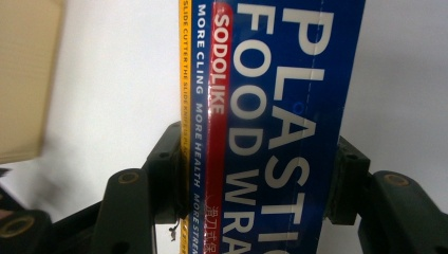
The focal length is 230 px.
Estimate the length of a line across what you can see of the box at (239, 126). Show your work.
Actual size ≈ 5.1 cm
Edge pixels: (183, 126), (339, 126)
Apparent size = 339 - 183 = 156 px
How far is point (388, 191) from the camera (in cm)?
6.3
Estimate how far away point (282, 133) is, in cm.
7.3
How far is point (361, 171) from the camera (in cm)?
7.5
